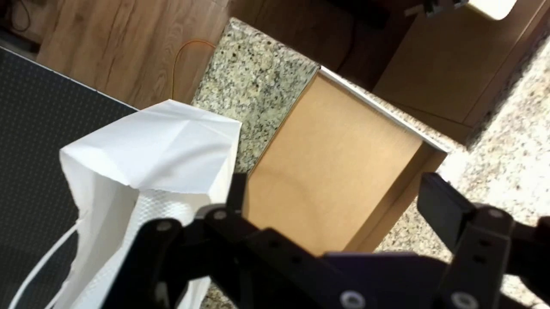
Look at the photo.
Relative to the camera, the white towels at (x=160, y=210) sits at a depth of 29.6 cm.
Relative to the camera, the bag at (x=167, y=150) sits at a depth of 36.3 cm.
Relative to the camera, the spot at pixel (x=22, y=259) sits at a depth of 154.8 cm.
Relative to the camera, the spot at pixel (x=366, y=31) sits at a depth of 133.4 cm.
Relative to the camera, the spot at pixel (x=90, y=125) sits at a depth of 139.2 cm.
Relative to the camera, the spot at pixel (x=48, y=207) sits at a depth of 148.4 cm.
